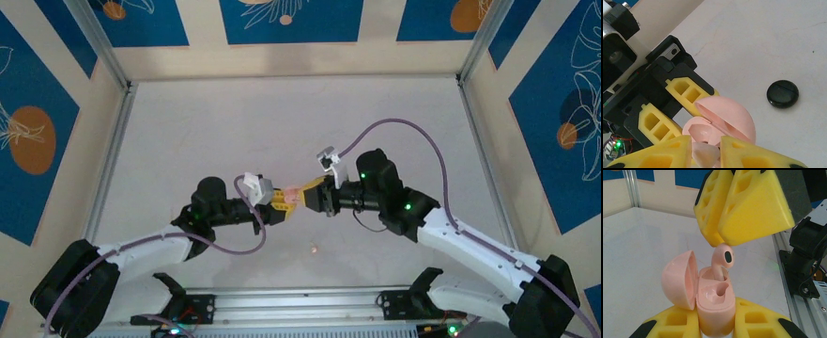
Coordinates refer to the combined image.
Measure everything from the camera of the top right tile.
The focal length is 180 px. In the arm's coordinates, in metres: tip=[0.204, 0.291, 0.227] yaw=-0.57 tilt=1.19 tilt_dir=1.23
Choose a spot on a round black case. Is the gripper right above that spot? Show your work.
Round black case: at (782, 93)
Spot straight below the gripper: (713, 148)
Gap right in the picture ~ 0.030 m
Gap up in the picture ~ 0.132 m
Picture right, in the arm's axes = (cos(yaw), sin(yaw)) = (cos(-0.57), sin(-0.57)) = (0.842, -0.540)
Picture up, in the arm's axes = (-sin(yaw), cos(yaw)) = (0.540, 0.842)
Move = gap right * picture right + gap up * picture up = 0.030 * (0.842, -0.540) + 0.132 * (0.540, 0.842) = (0.097, 0.095) m
Goal = tip + move = (0.204, 0.291) + (0.097, 0.095) = (0.301, 0.386) m
Distance to move = sqrt(0.097**2 + 0.095**2) = 0.136 m
Lined up (within 0.02 m)? 0.136 >= 0.02, so no
